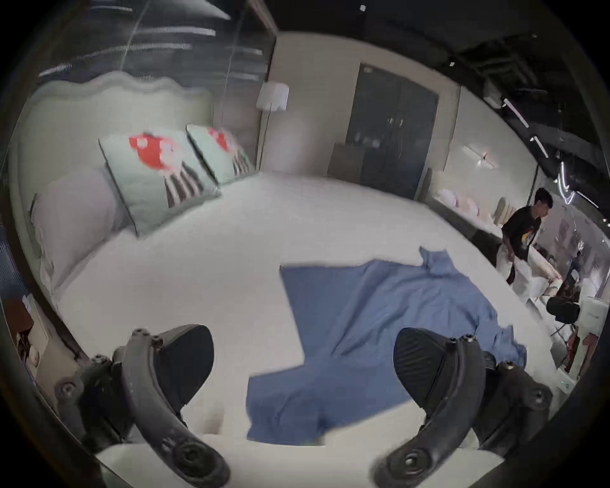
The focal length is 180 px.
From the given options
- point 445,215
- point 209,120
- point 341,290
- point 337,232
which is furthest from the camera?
point 445,215

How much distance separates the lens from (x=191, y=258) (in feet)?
1.19

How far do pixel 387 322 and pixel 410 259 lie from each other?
0.30 metres

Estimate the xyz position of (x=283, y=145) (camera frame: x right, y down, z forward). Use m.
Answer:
(-0.338, -1.543, 2.563)

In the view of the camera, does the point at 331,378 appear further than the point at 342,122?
No

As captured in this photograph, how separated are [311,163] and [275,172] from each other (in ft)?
5.27

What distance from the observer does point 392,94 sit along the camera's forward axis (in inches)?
77.86

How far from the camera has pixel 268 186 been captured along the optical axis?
3.043 ft

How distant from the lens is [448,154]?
2.30 metres

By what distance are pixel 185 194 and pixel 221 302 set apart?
43.2cm

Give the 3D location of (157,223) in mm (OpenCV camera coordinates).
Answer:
(-439, -61, 419)

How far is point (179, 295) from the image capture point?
27.5 cm

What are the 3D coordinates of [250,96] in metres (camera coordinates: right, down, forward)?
(-0.721, -1.938, 1.786)

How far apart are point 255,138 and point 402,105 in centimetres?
238.8

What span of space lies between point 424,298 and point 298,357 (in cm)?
33.1

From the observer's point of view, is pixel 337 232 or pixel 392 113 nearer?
pixel 337 232

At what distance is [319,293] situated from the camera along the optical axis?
1.140 feet

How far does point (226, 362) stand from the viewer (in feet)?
0.66

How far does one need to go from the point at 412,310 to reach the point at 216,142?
112.1 cm

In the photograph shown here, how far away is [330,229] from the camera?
600 mm

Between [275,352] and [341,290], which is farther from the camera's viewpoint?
[341,290]

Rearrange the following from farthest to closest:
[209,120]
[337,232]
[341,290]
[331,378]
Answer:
[209,120]
[337,232]
[341,290]
[331,378]

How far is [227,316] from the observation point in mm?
266
